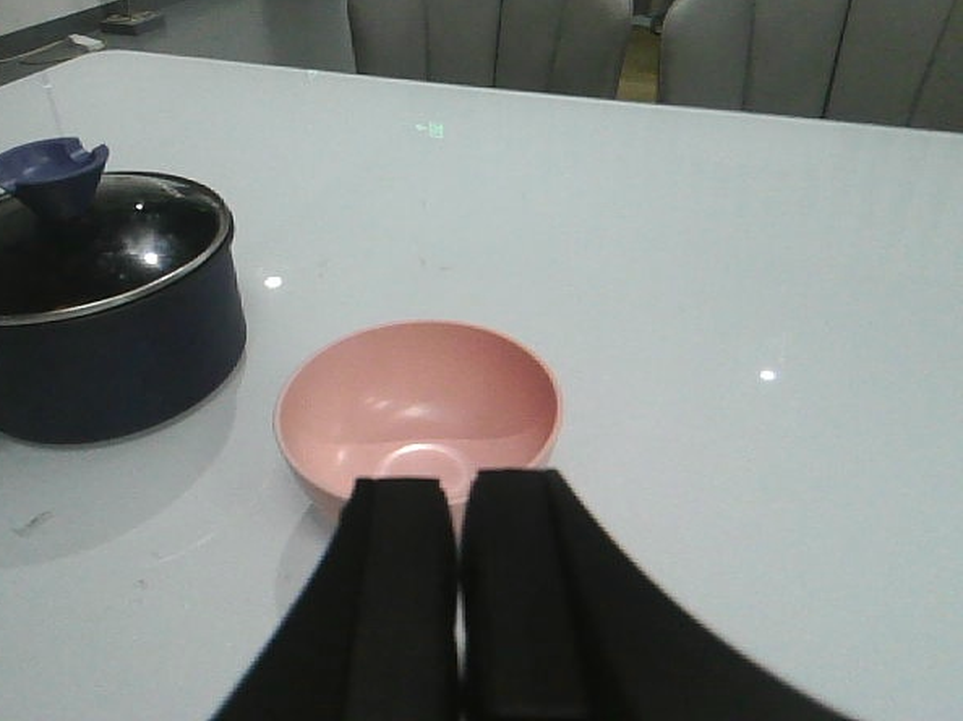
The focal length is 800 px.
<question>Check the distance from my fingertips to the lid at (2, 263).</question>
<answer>39.2 cm</answer>
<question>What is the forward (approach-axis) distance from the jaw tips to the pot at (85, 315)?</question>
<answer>26.6 cm</answer>
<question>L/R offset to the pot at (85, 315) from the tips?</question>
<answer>Left: 17.6 cm</answer>
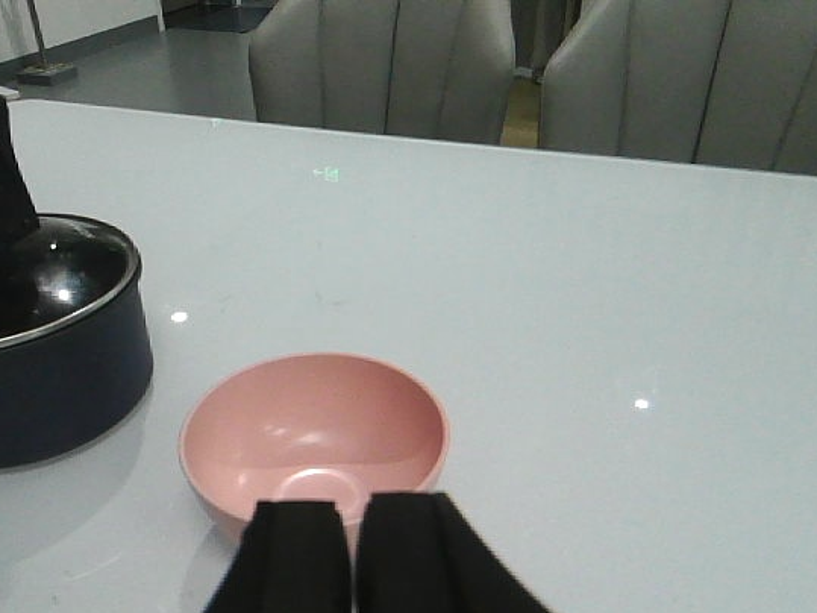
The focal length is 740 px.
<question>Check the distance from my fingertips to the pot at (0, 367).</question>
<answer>33.0 cm</answer>
